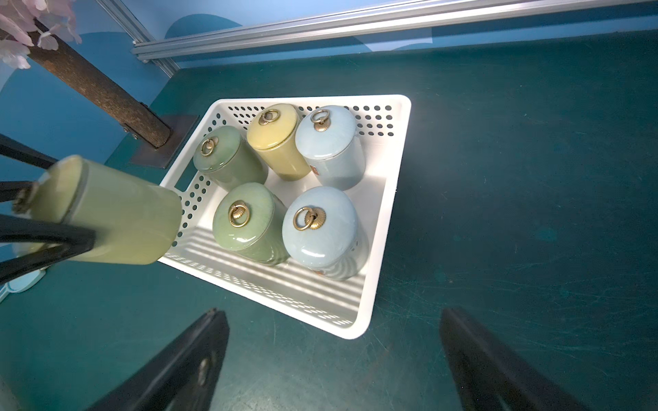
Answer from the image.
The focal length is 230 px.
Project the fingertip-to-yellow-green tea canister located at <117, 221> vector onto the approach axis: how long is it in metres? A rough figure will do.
Approx. 0.10 metres.
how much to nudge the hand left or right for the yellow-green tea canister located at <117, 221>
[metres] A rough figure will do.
0.18 metres to the left.
